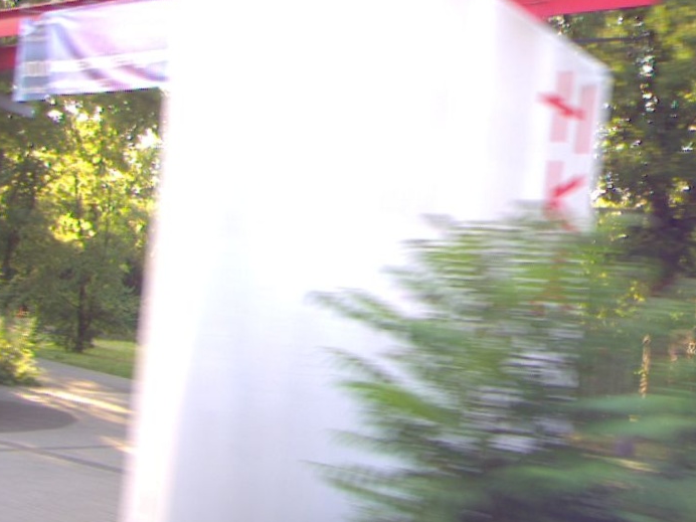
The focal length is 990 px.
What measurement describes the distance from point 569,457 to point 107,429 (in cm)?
1073

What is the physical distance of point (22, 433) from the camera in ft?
40.3

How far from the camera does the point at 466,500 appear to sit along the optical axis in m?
3.44

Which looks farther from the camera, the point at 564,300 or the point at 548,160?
the point at 548,160

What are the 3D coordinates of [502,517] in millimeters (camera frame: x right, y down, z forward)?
(560, 902, 3553)

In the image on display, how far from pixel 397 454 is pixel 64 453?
801cm

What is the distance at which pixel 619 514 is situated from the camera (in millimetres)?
3457

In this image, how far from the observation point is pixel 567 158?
805cm

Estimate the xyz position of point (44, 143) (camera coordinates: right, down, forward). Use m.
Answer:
(-4.68, -1.72, 17.64)

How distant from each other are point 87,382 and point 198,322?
1702 cm

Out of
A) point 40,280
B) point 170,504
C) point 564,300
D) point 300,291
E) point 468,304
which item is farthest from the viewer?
point 40,280

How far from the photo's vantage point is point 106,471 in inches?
388

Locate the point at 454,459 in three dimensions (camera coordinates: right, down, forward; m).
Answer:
(0.39, 0.70, 3.63)

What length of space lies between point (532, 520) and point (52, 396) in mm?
14746

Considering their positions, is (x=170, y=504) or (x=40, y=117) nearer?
(x=170, y=504)

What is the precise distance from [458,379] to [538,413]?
48 centimetres

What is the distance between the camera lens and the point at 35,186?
34663 mm

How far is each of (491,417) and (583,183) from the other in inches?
189

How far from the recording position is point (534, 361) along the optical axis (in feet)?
12.4

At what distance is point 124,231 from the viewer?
53251mm

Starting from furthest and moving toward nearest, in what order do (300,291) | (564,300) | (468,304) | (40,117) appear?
1. (40,117)
2. (300,291)
3. (468,304)
4. (564,300)

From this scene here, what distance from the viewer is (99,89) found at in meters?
10.0

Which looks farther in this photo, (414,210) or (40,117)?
(40,117)
